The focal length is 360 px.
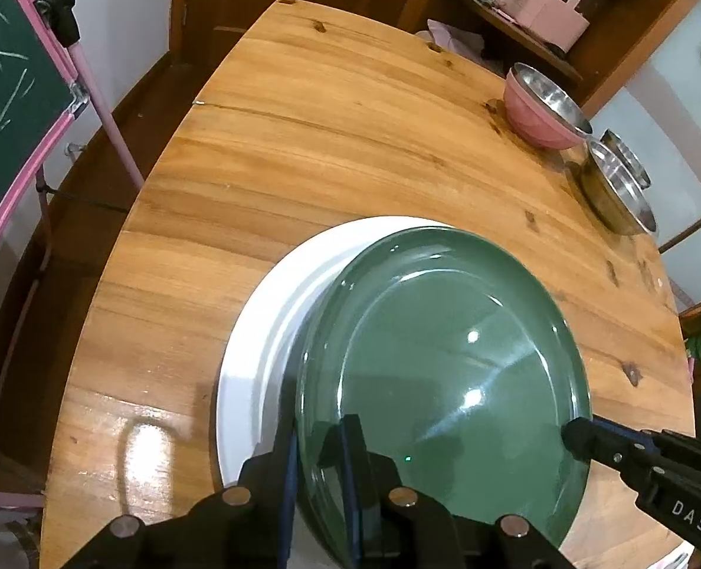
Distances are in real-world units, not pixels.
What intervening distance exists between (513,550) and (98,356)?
0.579ft

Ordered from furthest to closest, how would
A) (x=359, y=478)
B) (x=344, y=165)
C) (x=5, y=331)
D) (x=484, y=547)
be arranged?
(x=5, y=331) → (x=344, y=165) → (x=359, y=478) → (x=484, y=547)

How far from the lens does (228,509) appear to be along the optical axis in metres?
0.064

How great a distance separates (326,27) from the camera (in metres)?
0.362

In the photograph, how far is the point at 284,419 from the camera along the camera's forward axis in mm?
112

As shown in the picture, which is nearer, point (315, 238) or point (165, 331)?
point (165, 331)

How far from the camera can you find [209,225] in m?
0.189

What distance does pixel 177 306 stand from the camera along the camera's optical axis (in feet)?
0.534

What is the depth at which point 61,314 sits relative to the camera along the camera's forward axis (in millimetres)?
692

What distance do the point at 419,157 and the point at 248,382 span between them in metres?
0.220

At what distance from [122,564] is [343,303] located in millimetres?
118

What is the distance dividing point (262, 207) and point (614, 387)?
1.043 feet

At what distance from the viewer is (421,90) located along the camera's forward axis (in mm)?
341

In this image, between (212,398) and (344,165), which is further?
(344,165)

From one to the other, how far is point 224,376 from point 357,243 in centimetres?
9.6

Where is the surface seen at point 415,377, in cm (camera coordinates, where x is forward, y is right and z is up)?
(15.5, 2.9, -4.0)

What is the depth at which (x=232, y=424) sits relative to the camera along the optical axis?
0.130 m

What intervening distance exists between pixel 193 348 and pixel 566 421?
20.8cm

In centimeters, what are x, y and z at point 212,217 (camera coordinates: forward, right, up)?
(19.2, -7.6, 3.9)

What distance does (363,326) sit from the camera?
15.1 centimetres

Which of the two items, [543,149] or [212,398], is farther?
[543,149]

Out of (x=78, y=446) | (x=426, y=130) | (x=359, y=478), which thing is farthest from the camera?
(x=426, y=130)

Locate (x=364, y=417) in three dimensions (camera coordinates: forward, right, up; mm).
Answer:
(136, 6, -52)
